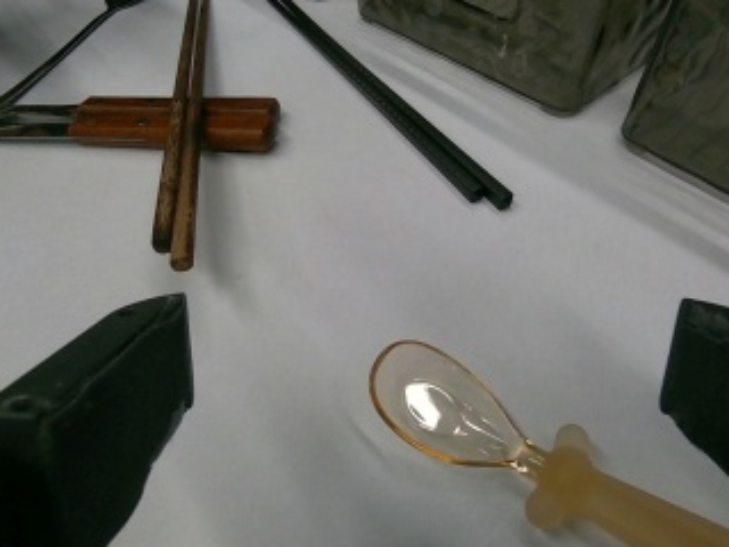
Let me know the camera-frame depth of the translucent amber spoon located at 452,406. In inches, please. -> 6 in.
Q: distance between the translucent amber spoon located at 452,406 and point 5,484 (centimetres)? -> 11 cm
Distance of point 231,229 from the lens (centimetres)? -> Around 19 cm.
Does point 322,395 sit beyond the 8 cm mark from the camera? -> yes
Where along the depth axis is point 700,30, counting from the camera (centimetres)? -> Point 700,30 sits about 16 cm away.
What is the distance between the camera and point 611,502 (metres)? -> Maybe 0.12 m.
